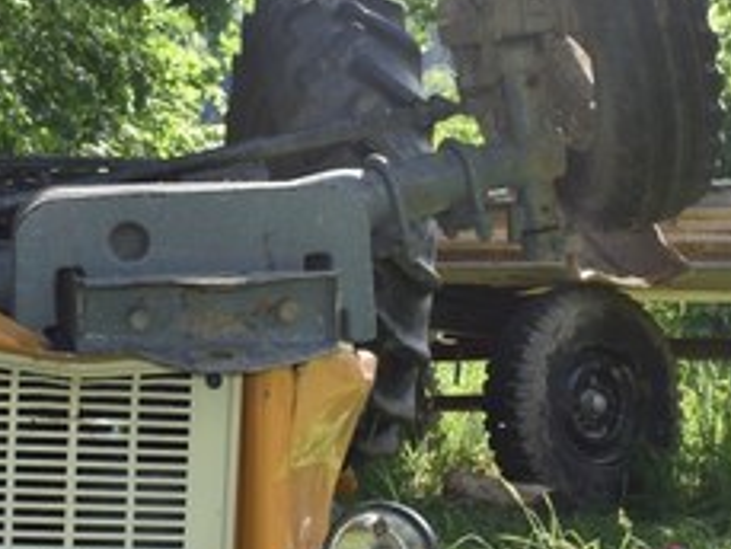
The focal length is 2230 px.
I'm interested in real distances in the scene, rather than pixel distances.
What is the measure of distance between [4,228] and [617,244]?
2224 millimetres

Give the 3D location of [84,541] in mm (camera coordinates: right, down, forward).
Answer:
(-448, 425, 3551)

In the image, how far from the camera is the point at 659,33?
14.8ft

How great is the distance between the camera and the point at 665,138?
4597 mm

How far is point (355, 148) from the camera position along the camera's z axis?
479 centimetres

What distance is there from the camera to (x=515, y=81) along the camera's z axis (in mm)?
4725

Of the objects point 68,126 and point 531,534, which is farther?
point 68,126

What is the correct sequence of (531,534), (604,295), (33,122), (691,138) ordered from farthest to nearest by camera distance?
(33,122) > (604,295) > (531,534) > (691,138)

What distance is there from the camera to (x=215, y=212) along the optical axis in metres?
3.48

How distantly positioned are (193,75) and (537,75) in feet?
35.2

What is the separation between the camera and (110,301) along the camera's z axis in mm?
3344

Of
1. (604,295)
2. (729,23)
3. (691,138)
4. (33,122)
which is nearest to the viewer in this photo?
(691,138)

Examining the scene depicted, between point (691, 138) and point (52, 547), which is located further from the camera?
point (691, 138)

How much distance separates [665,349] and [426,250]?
408 cm

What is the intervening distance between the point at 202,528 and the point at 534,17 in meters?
1.61

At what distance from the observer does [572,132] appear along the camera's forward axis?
15.8ft

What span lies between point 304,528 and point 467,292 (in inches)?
191

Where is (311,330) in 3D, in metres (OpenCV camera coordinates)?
(-0.08, 0.09, 3.45)

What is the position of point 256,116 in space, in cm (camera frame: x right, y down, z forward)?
(-27, -39, 546)

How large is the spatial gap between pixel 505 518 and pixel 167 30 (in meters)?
8.07

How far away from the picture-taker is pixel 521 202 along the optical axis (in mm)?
4657

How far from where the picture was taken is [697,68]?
452 centimetres
